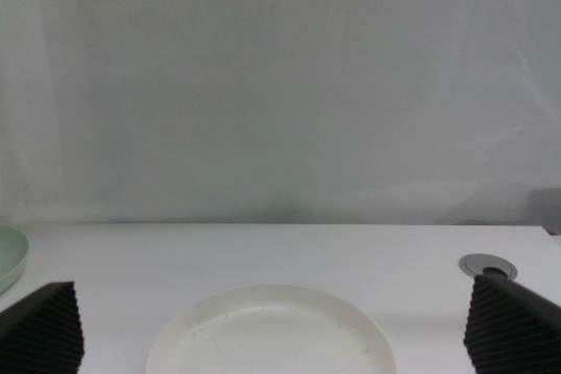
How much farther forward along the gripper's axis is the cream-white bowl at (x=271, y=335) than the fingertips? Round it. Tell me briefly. Looks like 23 centimeters.
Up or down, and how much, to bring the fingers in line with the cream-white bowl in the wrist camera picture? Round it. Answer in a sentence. Move 18 centimeters down.
